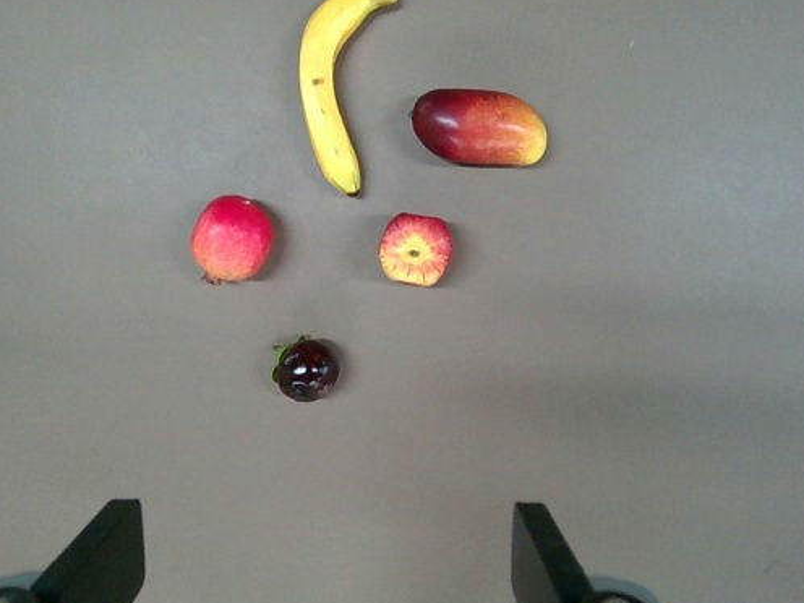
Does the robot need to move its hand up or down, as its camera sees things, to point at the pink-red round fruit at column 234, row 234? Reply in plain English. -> Up, as the camera sees it.
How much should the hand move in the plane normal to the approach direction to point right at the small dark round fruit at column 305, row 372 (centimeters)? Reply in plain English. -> The gripper should go 4.8 centimetres to the left and 4.6 centimetres down.
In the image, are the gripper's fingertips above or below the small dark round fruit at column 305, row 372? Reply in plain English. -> In the image, the gripper's fingertips are below the small dark round fruit at column 305, row 372.
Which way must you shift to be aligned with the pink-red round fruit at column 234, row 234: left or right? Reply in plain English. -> Confirmed: left.
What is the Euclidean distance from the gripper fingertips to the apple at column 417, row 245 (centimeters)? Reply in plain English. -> It's 40.9 centimetres.
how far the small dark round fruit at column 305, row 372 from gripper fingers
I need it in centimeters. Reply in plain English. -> Around 43.5 centimetres, I'd say.
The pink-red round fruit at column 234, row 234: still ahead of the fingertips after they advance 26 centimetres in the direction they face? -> Yes.
